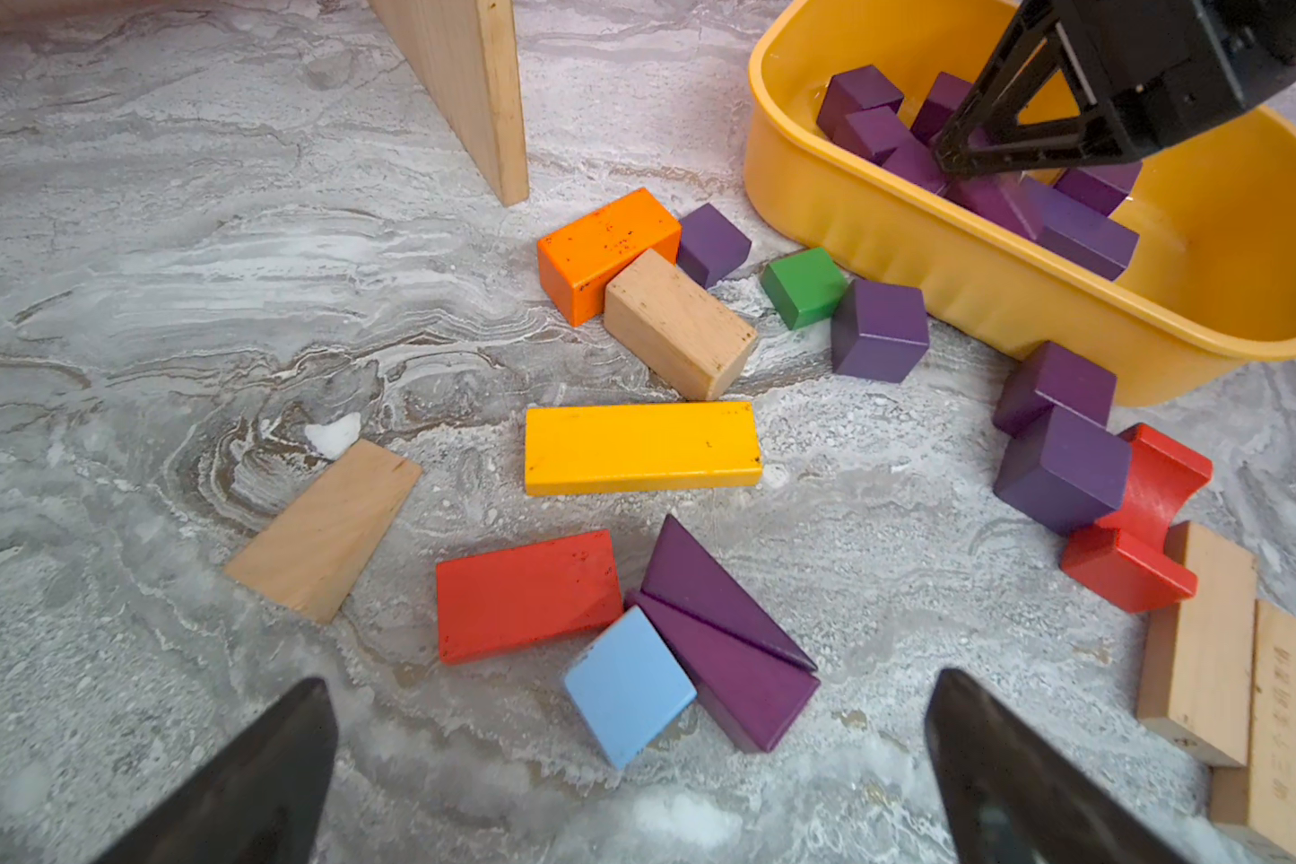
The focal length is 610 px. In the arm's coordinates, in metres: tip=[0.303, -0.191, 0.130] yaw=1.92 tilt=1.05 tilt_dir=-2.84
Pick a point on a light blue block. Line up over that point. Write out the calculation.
Light blue block: at (631, 691)
Going straight down, the gripper lands at: (604, 733)
Error right in the picture ≈ 0.008 m
Error up in the picture ≈ 0.010 m
Picture right, in the arm's axes = (cos(yaw), sin(yaw)) = (cos(1.92), sin(1.92)) = (-0.342, 0.940)
Picture up, in the arm's axes = (-sin(yaw), cos(yaw)) = (-0.940, -0.342)
Move = error right × picture right + error up × picture up = 0.008 × (-0.342, 0.940) + 0.010 × (-0.940, -0.342) = (-0.012, 0.004) m
Goal = tip + move = (0.303, -0.191) + (-0.012, 0.004) = (0.291, -0.187) m
Distance to move = √((-0.012)² + 0.004²) = 0.013 m
Already lined up (within 0.02 m)? 0.013 < 0.02, so yes
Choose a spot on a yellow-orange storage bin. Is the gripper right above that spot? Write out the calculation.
Yellow-orange storage bin: at (1229, 291)
Going straight down, the gripper lands at: (604, 733)
Error right in the picture ≈ 0.284 m
Error up in the picture ≈ 0.167 m
Picture right, in the arm's axes = (cos(yaw), sin(yaw)) = (cos(1.92), sin(1.92)) = (-0.342, 0.940)
Picture up, in the arm's axes = (-sin(yaw), cos(yaw)) = (-0.940, -0.342)
Move = error right × picture right + error up × picture up = 0.284 × (-0.342, 0.940) + 0.167 × (-0.940, -0.342) = (-0.254, 0.210) m
Goal = tip + move = (0.303, -0.191) + (-0.254, 0.210) = (0.049, 0.019) m
Distance to move = √((-0.254)² + 0.210²) = 0.330 m
Lined up (within 0.02 m)? 0.330 ≥ 0.02, so no
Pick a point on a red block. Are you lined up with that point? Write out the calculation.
Red block: at (1127, 571)
Going straight down, the gripper lands at: (604, 733)
Error right in the picture ≈ 0.184 m
Error up in the picture ≈ 0.047 m
Picture right, in the arm's axes = (cos(yaw), sin(yaw)) = (cos(1.92), sin(1.92)) = (-0.342, 0.940)
Picture up, in the arm's axes = (-sin(yaw), cos(yaw)) = (-0.940, -0.342)
Move = error right × picture right + error up × picture up = 0.184 × (-0.342, 0.940) + 0.047 × (-0.940, -0.342) = (-0.107, 0.157) m
Goal = tip + move = (0.303, -0.191) + (-0.107, 0.157) = (0.196, -0.034) m
Distance to move = √((-0.107)² + 0.157²) = 0.190 m
Lined up (within 0.02 m)? 0.190 ≥ 0.02, so no
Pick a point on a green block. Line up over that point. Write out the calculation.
Green block: at (804, 283)
Going straight down, the gripper lands at: (604, 733)
Error right in the picture ≈ 0.088 m
Error up in the picture ≈ 0.168 m
Picture right, in the arm's axes = (cos(yaw), sin(yaw)) = (cos(1.92), sin(1.92)) = (-0.342, 0.940)
Picture up, in the arm's axes = (-sin(yaw), cos(yaw)) = (-0.940, -0.342)
Move = error right × picture right + error up × picture up = 0.088 × (-0.342, 0.940) + 0.168 × (-0.940, -0.342) = (-0.188, 0.025) m
Goal = tip + move = (0.303, -0.191) + (-0.188, 0.025) = (0.115, -0.166) m
Distance to move = √((-0.188)² + 0.025²) = 0.190 m
Already lined up (within 0.02 m)? 0.190 ≥ 0.02, so no
